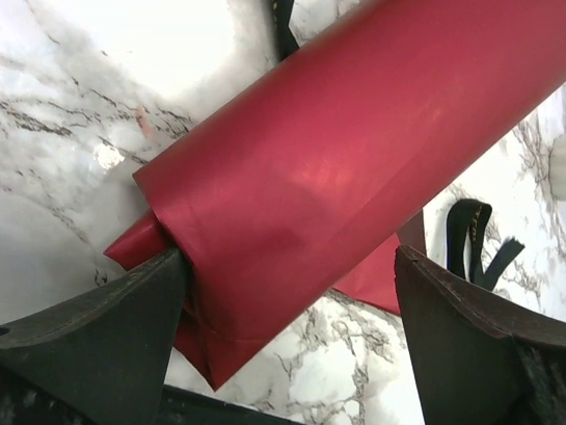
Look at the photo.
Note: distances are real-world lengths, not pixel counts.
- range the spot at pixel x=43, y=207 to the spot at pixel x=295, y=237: 3.6in
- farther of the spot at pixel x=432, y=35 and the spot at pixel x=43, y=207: the spot at pixel x=432, y=35
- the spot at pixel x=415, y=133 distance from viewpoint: 6.7in
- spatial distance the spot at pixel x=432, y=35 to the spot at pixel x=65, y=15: 5.8in
